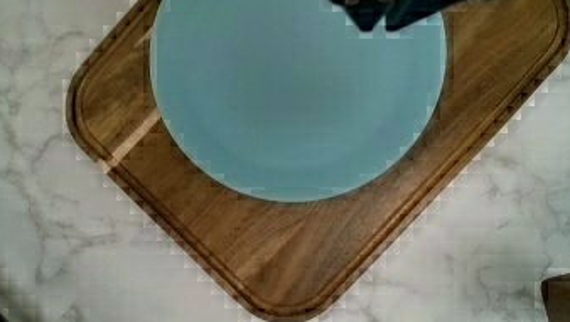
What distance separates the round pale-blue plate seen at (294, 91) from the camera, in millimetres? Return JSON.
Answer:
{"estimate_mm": 459}
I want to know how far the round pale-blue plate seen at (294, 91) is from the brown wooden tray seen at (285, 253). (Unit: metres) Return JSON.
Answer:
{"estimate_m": 0.14}
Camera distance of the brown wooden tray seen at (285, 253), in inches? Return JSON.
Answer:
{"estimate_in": 18}
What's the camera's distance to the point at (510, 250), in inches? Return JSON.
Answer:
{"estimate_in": 18}
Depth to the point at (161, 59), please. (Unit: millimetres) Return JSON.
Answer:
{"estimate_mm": 460}
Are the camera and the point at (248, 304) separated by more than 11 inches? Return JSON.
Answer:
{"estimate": true}
